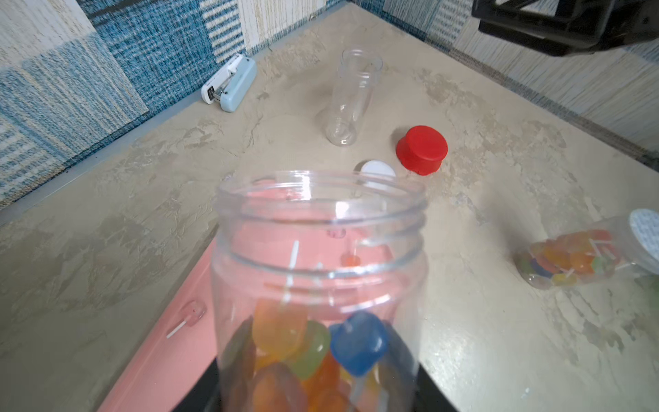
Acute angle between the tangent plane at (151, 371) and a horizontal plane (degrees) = 1
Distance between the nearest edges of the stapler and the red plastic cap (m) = 0.252
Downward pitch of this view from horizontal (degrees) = 63
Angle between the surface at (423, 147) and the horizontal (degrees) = 6
